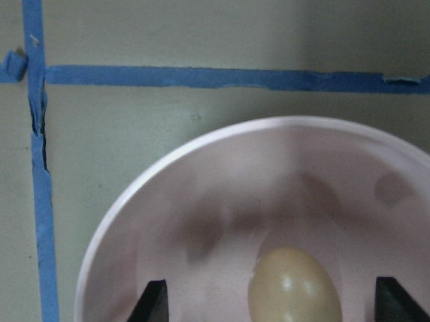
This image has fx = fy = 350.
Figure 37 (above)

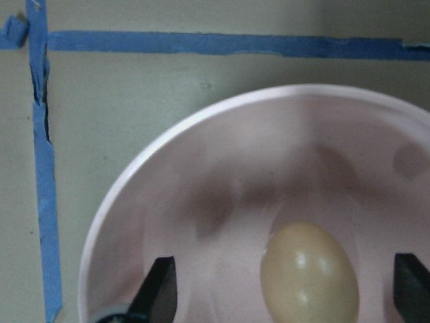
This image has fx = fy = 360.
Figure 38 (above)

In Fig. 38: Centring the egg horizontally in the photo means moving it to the left.
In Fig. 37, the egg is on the right.
